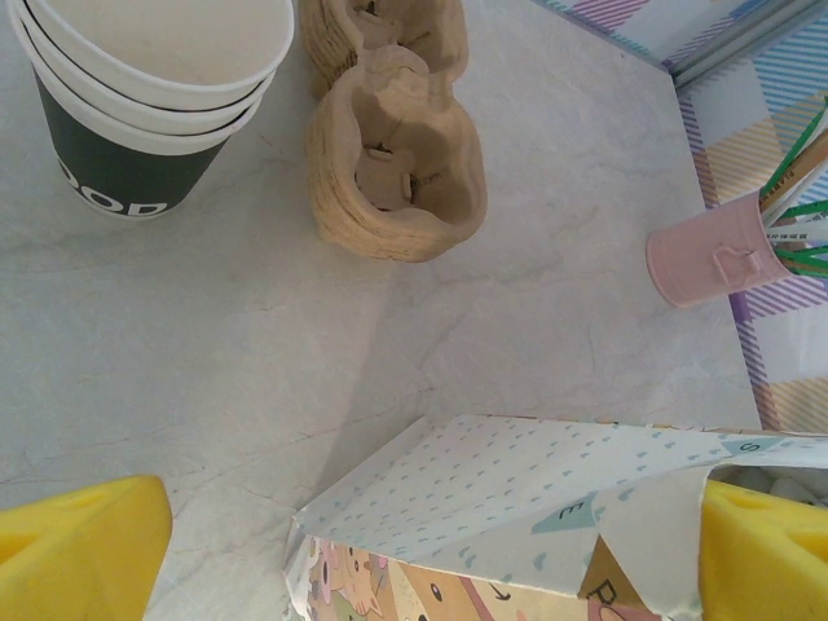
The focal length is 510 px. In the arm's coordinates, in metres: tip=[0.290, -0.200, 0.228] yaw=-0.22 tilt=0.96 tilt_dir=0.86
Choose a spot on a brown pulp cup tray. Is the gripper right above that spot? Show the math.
Brown pulp cup tray: pixel (395, 158)
Going straight down, the gripper lands at: (178, 504)
Gap right in the image ≈ 0.096 m
Gap up in the image ≈ 0.215 m
Image right, in the arm's axes = (cos(yaw), sin(yaw)) = (cos(-0.22), sin(-0.22)) = (0.976, -0.218)
Image up, in the arm's axes = (-sin(yaw), cos(yaw)) = (0.218, 0.976)
Move = gap right * image right + gap up * image up = 0.096 * (0.976, -0.218) + 0.215 * (0.218, 0.976) = (0.141, 0.189) m
New position = tip + move = (0.290, -0.200) + (0.141, 0.189) = (0.431, -0.011) m
Distance to move = sqrt(0.141^2 + 0.189^2) = 0.236 m
Lined up (within 0.02 m)? 0.236 >= 0.02, so no
